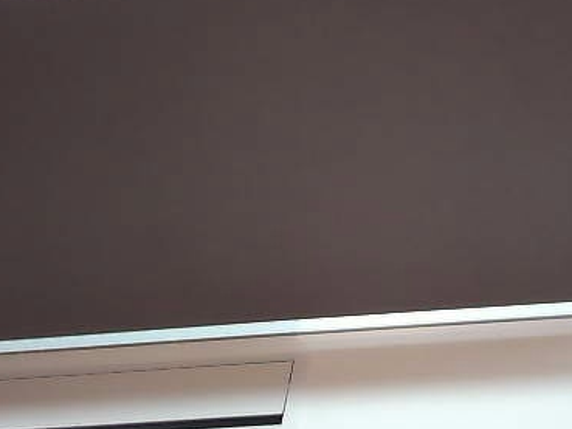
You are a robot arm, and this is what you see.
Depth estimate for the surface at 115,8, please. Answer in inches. It's 22.8 inches away.
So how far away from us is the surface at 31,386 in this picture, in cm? The depth is 68.6 centimetres.
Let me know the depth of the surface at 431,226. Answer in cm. About 62.8 centimetres.
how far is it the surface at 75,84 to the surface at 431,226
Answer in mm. ~331 millimetres
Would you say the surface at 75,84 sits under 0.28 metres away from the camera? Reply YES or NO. NO
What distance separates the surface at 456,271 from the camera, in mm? Looks like 646 millimetres.
